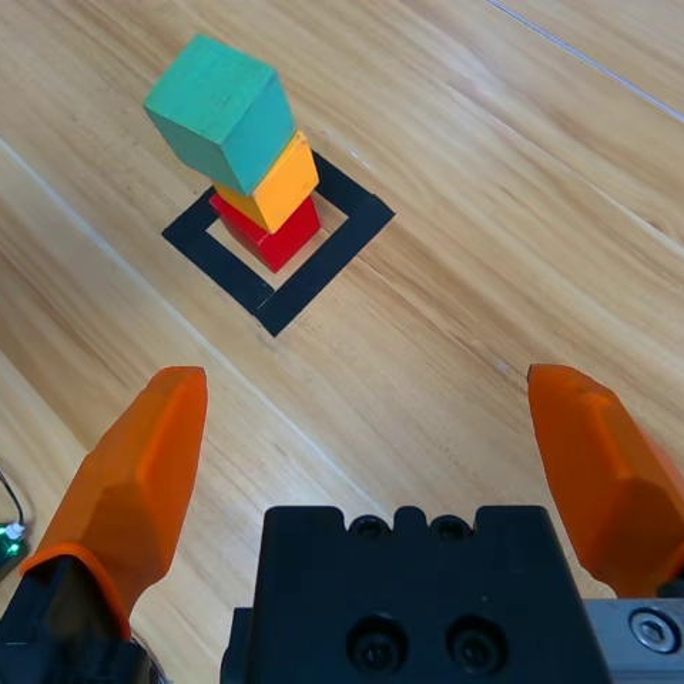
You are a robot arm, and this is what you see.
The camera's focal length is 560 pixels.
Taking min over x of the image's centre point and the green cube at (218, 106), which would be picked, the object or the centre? The object
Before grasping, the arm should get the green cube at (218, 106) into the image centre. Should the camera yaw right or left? Left
